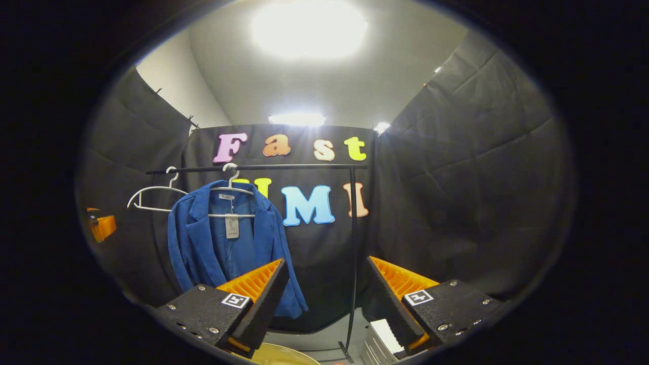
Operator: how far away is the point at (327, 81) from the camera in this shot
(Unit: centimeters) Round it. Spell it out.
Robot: one hundred ninety-five centimetres
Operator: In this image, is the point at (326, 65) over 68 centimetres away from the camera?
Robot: yes
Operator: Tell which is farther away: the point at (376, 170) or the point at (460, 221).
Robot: the point at (376, 170)
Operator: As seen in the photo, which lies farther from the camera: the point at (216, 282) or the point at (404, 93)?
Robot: the point at (404, 93)
